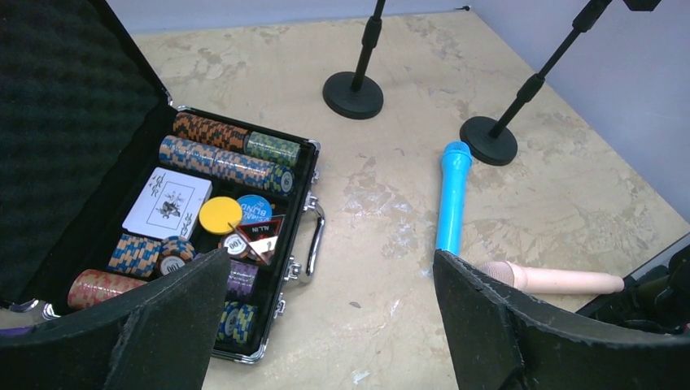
1. How far do I shift left or right to line up with the blue microphone seen at (456, 160)? Answer in cm. Use signs: + is left.
-17.3
2. Question for the scene: gripper goes 42 centimeters ahead in its facing direction — is the blue microphone seen at (456, 160) still beyond it?
no
